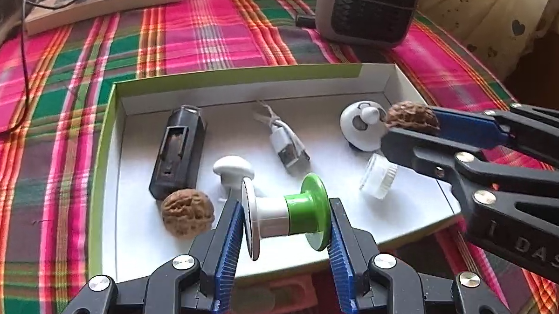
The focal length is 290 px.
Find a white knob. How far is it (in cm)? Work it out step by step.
Position in the image: (233, 168)
Edges: (221, 182), (246, 159)
Size in pixels = √((246 − 221)² + (182 − 159)²) = 34 px
Actual size ≈ 2.0 cm
Depth = focal length × actual size / size in pixels = 290 × 2.0 / 34 = 17.1 cm
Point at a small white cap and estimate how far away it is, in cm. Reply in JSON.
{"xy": [378, 175], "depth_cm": 17.5}
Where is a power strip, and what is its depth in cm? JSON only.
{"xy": [105, 3], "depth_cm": 31.3}
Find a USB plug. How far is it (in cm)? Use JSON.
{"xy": [289, 145], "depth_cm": 19.6}
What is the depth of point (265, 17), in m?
0.348
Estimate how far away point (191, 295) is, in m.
0.069
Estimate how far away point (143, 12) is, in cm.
33.1
